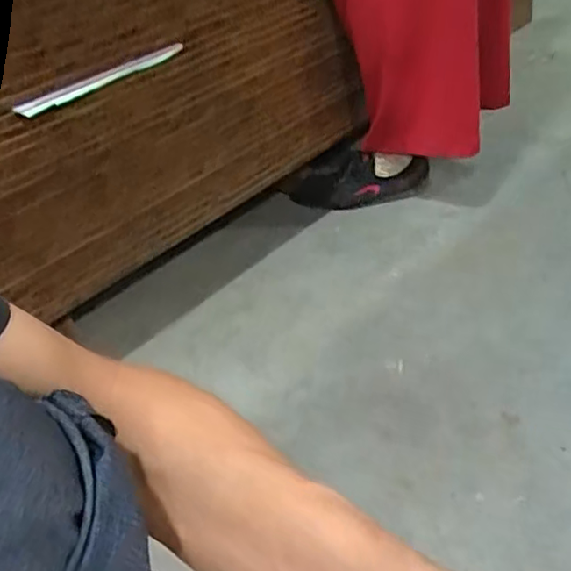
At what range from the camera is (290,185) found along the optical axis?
4.088ft

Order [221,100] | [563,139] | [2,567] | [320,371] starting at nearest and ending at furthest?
1. [2,567]
2. [320,371]
3. [221,100]
4. [563,139]

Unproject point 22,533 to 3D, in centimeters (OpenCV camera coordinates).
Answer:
(-8.7, 8.2, 20.4)

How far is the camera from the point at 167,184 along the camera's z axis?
840 mm

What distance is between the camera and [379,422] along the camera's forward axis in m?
0.704

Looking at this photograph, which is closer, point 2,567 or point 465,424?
point 2,567

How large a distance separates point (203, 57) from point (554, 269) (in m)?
0.585

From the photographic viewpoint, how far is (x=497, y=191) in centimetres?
110.9

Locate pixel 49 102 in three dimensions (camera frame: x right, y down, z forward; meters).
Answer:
(-0.273, -0.212, 0.712)

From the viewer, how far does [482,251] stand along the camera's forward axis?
93.6 centimetres

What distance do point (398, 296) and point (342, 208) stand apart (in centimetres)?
32.5

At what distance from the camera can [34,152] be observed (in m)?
0.712

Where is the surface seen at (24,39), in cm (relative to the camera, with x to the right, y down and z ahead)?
(-27.2, -25.6, 64.1)

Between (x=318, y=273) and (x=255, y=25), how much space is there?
1.264 feet

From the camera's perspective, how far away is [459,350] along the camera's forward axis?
30.16 inches

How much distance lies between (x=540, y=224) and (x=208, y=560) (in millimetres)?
809

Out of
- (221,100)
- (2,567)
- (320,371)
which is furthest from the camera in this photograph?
(221,100)

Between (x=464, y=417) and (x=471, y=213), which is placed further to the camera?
(x=471, y=213)

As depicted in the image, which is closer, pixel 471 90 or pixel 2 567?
pixel 2 567

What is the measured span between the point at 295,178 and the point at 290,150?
230 mm

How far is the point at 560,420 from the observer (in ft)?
2.154

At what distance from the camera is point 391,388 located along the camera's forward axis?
0.749 metres

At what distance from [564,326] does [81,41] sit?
0.671 meters
